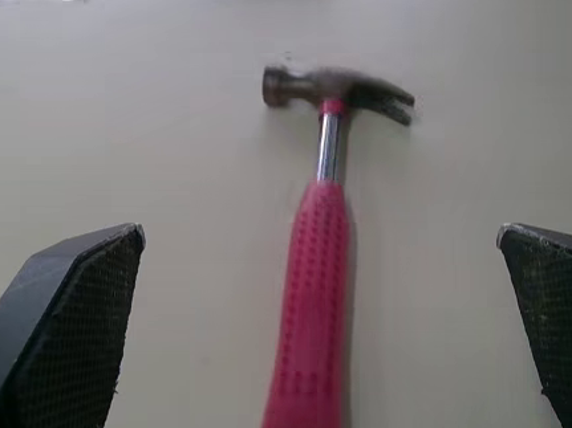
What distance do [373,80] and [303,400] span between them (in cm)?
16.0

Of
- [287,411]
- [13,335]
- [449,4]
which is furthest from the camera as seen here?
[449,4]

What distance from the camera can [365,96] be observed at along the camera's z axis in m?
0.250

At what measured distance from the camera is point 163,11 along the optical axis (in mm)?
325

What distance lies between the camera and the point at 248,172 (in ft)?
0.743

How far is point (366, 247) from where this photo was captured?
19.9cm

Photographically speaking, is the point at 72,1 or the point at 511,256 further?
the point at 72,1

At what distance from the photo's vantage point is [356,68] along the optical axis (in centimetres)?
27.0

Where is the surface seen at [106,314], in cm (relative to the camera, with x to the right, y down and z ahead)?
(-2.8, 1.6, 8.1)

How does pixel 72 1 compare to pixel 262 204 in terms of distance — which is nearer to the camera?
pixel 262 204

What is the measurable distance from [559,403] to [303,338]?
89 millimetres

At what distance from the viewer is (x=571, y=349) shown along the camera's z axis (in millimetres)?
80

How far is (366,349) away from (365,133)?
10.6 centimetres

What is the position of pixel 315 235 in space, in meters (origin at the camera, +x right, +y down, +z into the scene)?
(0.010, 0.007, 0.188)

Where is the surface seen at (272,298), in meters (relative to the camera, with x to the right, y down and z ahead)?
(-0.005, 0.030, 0.185)

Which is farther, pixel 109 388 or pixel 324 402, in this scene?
pixel 324 402

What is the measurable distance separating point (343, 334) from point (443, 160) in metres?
0.097

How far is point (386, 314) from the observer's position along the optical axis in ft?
0.590

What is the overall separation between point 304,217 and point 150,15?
0.204m

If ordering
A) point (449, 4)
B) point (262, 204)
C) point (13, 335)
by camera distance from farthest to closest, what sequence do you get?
point (449, 4)
point (262, 204)
point (13, 335)

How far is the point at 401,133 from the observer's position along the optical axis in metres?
0.238

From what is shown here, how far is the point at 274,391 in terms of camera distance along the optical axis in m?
0.155
